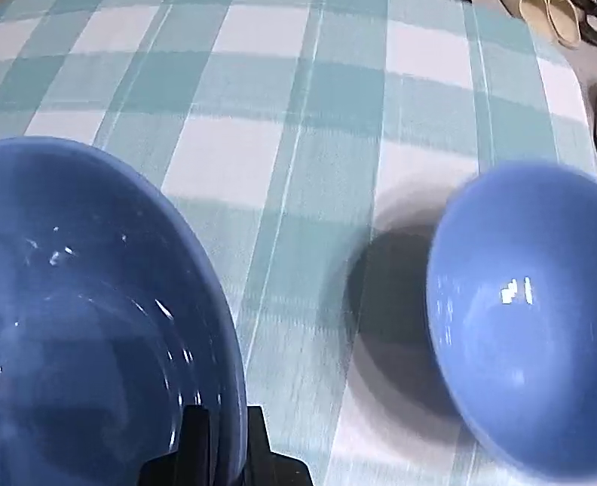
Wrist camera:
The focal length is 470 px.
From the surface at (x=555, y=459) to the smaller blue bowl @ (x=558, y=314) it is 104 mm.
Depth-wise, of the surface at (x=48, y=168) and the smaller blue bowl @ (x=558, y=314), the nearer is the surface at (x=48, y=168).
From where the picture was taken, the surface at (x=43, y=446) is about 156 mm away.
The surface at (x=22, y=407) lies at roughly 159 mm from the camera.
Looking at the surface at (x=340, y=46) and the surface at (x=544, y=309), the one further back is the surface at (x=340, y=46).
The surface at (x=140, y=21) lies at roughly 408 mm from the camera.
